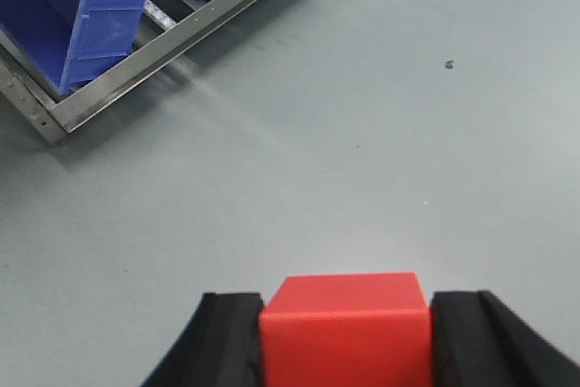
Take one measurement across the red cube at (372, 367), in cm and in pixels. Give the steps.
True size ≈ 3.3 cm
Opposite edges: (267, 371), (431, 365)
Apparent size = √((431 - 267)² + (371 - 365)²) = 164 px
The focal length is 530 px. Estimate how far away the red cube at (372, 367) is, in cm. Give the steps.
Distance = focal length · true size / apparent size = 530 · 3.3 / 164 = 10.7 cm
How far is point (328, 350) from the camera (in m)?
0.11
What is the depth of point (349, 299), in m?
0.11
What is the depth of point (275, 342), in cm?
10.6
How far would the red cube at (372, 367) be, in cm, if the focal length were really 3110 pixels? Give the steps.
Distance = focal length · true size / apparent size = 3110 · 3.3 / 164 = 62.6 cm
